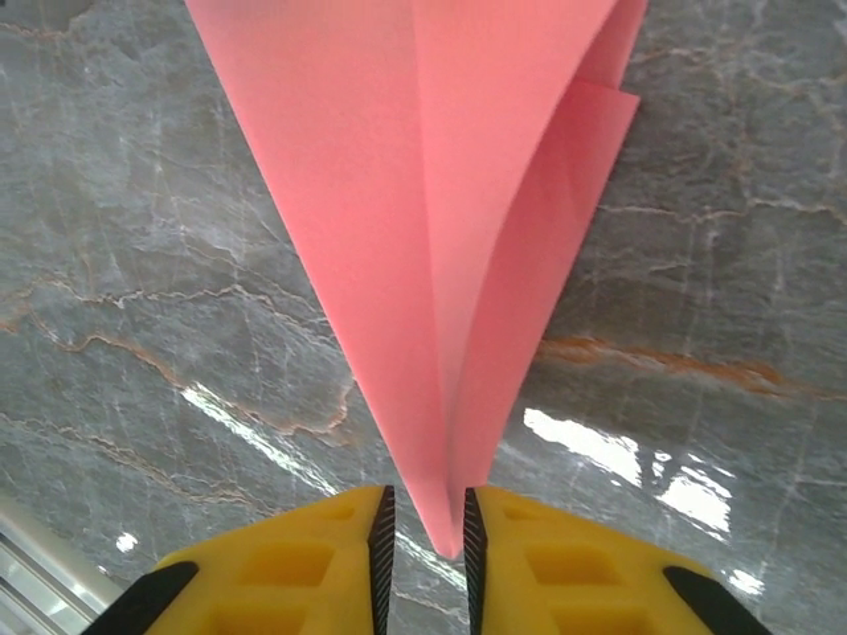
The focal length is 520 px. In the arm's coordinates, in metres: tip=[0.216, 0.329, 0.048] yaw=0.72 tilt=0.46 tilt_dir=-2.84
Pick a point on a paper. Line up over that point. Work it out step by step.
Paper: at (433, 139)
Spot straight below the gripper: (467, 456)
Gap right in the image: about -0.009 m
Gap up in the image: about 0.064 m
Image right, in the arm's axes = (cos(yaw), sin(yaw)) = (cos(0.72), sin(0.72)) = (0.752, 0.659)
Image up, in the arm's axes = (-sin(yaw), cos(yaw)) = (-0.659, 0.752)
Move = gap right * image right + gap up * image up = -0.009 * (0.752, 0.659) + 0.064 * (-0.659, 0.752) = (-0.049, 0.042) m
Target = tip + move = (0.216, 0.329) + (-0.049, 0.042) = (0.167, 0.371) m
Distance to move = sqrt((-0.049)^2 + 0.042^2) = 0.065 m
Already lined up (within 0.02 m)? 0.065 >= 0.02, so no
